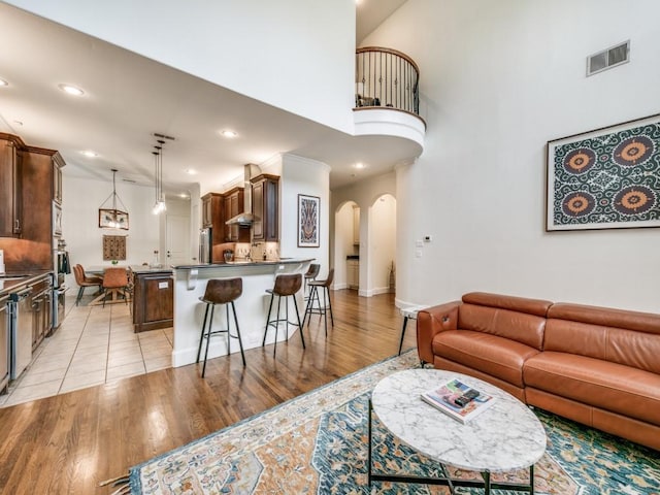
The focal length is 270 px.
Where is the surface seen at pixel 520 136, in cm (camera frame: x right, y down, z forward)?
(261, -152, 369)

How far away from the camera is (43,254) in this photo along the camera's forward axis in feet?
12.1

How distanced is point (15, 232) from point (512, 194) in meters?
6.57

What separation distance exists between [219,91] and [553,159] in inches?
159

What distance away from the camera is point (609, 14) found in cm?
299

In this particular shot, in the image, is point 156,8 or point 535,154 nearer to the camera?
point 156,8

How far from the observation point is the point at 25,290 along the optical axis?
2643 millimetres

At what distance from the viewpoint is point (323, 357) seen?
3.14 meters

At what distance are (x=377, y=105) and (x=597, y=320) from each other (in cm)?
391

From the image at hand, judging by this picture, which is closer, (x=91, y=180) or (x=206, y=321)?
(x=206, y=321)

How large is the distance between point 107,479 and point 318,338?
2508 millimetres

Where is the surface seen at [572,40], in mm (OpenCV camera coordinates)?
(2946, -2508, 3268)

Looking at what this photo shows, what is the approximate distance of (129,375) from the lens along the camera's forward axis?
269 centimetres

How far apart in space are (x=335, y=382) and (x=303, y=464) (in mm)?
982

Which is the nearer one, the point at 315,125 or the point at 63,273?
the point at 315,125

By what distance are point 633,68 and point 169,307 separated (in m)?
6.59

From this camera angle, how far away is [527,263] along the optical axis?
3.64 metres

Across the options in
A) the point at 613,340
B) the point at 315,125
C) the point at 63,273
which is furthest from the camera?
the point at 63,273

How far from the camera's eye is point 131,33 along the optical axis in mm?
2311

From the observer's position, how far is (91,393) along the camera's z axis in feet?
7.75

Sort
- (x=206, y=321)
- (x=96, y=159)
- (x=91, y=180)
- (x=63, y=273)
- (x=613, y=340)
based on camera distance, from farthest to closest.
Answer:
(x=91, y=180) → (x=96, y=159) → (x=63, y=273) → (x=206, y=321) → (x=613, y=340)

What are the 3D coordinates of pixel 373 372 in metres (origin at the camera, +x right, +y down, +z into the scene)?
(0.45, 1.27, 2.74)

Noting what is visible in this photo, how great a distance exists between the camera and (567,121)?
329 cm
